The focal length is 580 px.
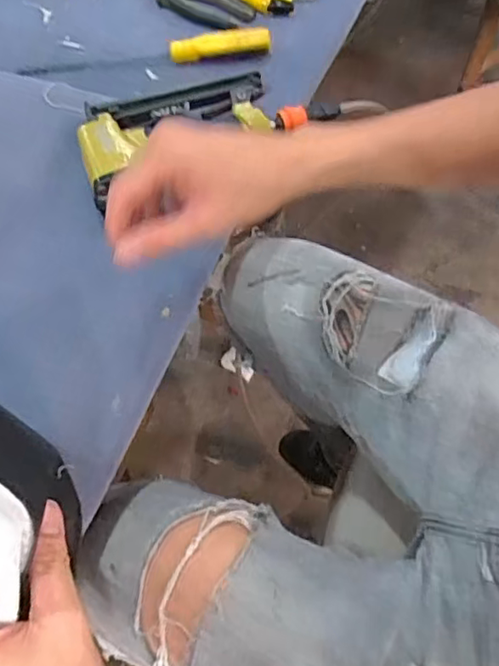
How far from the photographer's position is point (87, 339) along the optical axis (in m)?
0.456

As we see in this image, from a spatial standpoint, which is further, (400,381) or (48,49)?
(48,49)

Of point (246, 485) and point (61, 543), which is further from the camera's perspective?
point (246, 485)

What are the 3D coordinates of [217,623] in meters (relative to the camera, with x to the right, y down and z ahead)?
(-0.021, 0.190, 0.415)

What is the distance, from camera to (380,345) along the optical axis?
19.91 inches

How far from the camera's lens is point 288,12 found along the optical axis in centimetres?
67.7

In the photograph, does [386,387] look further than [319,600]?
Yes

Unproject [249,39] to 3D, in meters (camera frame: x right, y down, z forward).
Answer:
(0.000, -0.329, 0.622)

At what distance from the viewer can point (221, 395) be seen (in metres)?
1.258

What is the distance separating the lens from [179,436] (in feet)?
4.084

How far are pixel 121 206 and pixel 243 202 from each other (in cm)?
7.7

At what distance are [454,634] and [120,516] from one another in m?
0.245

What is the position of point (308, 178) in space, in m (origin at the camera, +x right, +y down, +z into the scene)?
(0.038, -0.099, 0.363)

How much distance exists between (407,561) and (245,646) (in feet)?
0.505

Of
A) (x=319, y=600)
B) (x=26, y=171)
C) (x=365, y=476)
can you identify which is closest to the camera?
(x=319, y=600)

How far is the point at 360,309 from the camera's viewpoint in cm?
51.7

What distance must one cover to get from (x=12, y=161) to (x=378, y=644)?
1.636 ft

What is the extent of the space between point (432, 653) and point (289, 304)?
10.82 inches

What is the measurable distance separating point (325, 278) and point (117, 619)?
12.26 inches

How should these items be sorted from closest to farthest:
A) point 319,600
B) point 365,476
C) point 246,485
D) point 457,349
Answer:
point 319,600, point 457,349, point 365,476, point 246,485

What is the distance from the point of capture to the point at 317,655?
40.7cm

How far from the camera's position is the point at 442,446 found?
47.6 cm

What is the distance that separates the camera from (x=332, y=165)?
0.364m
